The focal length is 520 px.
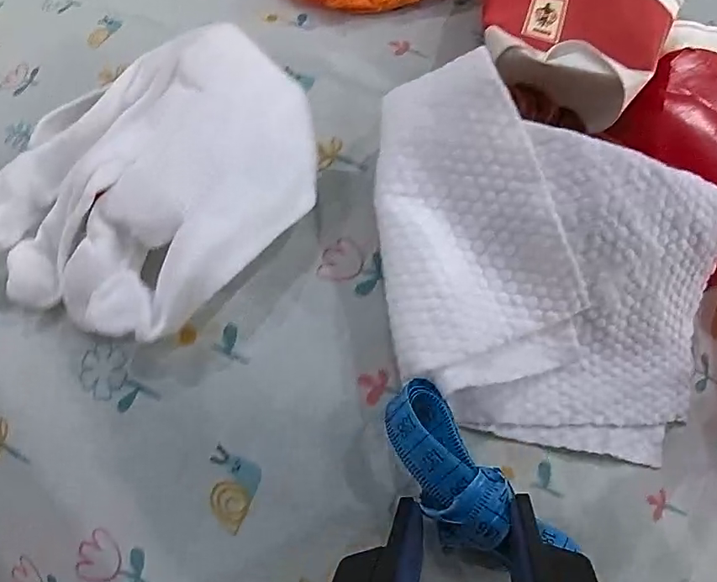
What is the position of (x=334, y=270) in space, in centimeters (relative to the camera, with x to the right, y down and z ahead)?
(-0.7, -0.6, 15.3)

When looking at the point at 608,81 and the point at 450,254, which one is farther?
the point at 608,81

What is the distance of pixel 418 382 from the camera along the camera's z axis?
4.78 inches

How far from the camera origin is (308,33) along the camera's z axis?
0.19m

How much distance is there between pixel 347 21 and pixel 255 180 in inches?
4.07

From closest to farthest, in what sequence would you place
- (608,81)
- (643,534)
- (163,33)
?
1. (643,534)
2. (608,81)
3. (163,33)

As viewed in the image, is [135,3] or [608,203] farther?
[135,3]

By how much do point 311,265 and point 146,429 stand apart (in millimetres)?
66

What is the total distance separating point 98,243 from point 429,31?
152 mm

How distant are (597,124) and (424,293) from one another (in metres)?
0.10

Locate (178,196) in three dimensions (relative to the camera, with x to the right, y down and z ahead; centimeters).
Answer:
(-4.8, -2.6, 13.2)

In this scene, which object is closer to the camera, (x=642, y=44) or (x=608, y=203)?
(x=608, y=203)

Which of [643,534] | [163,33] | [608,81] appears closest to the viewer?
[643,534]

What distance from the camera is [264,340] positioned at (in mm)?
143

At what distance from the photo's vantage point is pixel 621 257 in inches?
5.28

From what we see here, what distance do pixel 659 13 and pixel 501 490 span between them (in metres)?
0.19

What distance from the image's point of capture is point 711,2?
26.4cm

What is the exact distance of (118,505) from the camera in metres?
0.12

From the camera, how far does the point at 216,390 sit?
0.14 meters

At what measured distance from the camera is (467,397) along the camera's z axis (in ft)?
0.45

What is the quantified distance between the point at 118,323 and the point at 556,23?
182 millimetres

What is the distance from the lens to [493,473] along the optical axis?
0.11 metres

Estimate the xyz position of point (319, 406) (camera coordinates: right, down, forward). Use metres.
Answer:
(-0.011, 0.031, 0.137)
